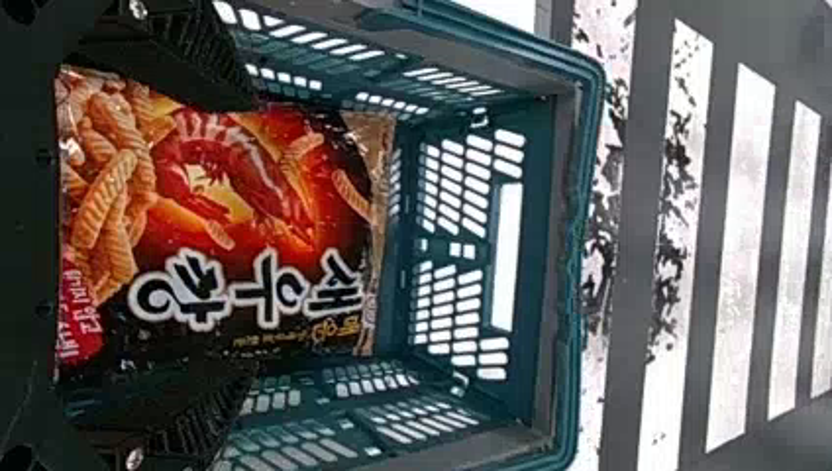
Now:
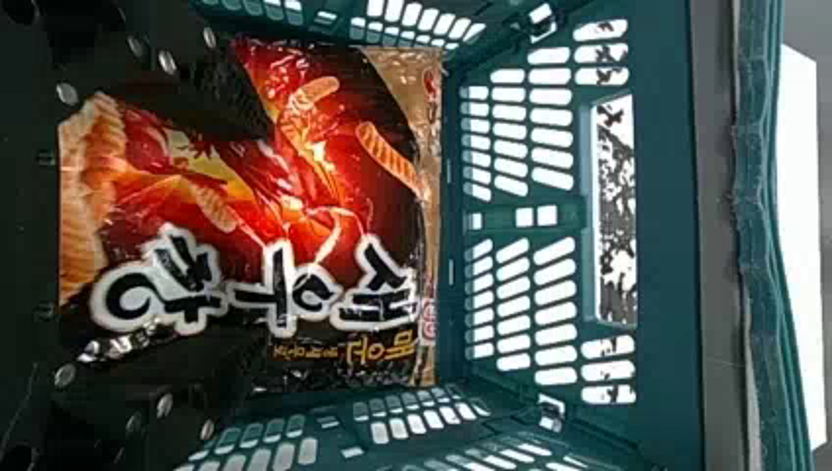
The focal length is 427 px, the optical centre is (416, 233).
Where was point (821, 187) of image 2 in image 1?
[766, 204]
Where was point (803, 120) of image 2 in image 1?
[758, 141]
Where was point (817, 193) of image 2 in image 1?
[762, 209]
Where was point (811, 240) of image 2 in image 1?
[752, 252]
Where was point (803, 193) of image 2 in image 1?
[750, 208]
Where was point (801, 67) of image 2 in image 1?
[761, 91]
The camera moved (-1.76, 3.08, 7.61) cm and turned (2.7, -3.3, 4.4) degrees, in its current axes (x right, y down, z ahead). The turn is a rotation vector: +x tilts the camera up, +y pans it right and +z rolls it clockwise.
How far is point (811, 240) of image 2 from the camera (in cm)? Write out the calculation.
In image 1: (752, 252)
Lens distortion: small
With the camera's turn undone = (752, 252) rotated by (-2.7, 3.3, -4.4) degrees = (796, 245)
Shift in x = 796 - 811 = -15 px
Pixels from centre = 796 - 416 = 380 px
Depth = (focal length · move right - pixels from centre · move ahead) / shift = (427 · (-1.76) - 380 · 7.61) / (-15) = (-751.52 - 2891.8) / (-15) = -3643.32 / (-15) = 242.9 cm
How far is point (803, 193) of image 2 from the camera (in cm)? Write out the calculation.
In image 1: (750, 208)
Lens distortion: small
With the camera's turn undone = (750, 208) rotated by (-2.7, 3.3, -4.4) degrees = (788, 200)
Shift in x = 788 - 803 = -15 px
Pixels from centre = 788 - 416 = 372 px
Depth = (focal length · move right - pixels from centre · move ahead) / shift = (427 · (-1.76) - 372 · 7.61) / (-15) = (-751.52 - 2830.92) / (-15) = -3582.44 / (-15) = 238.8 cm
